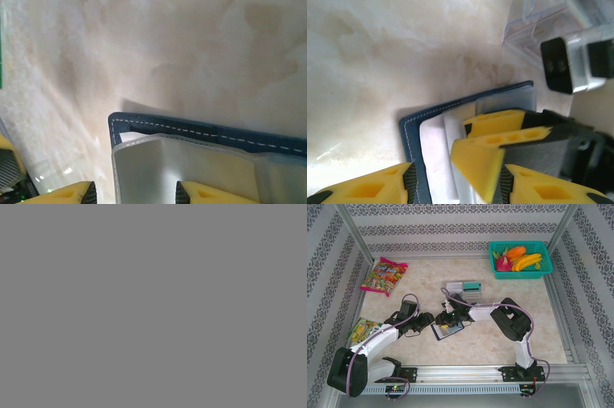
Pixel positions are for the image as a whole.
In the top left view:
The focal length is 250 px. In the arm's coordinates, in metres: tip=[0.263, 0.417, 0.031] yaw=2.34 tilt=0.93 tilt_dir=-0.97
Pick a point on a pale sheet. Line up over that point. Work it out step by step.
Pale sheet: at (145, 198)
Where the gripper would land: (170, 176)
Gap right in the picture ≈ -0.009 m
Gap up in the picture ≈ -0.014 m
Picture right, in the arm's axes = (cos(yaw), sin(yaw)) = (cos(2.34), sin(2.34)) = (-0.696, 0.718)
Picture up, in the arm's axes = (-sin(yaw), cos(yaw)) = (-0.718, -0.696)
Move = gap right × picture right + gap up × picture up = -0.009 × (-0.696, 0.718) + (-0.014) × (-0.718, -0.696) = (0.016, 0.003) m
New position = tip + move = (0.263, 0.417) + (0.016, 0.003) = (0.279, 0.420) m
Length of the move = √(0.016² + 0.003²) = 0.016 m
Lined up before the move (within 0.02 m)? 0.016 < 0.02, so yes
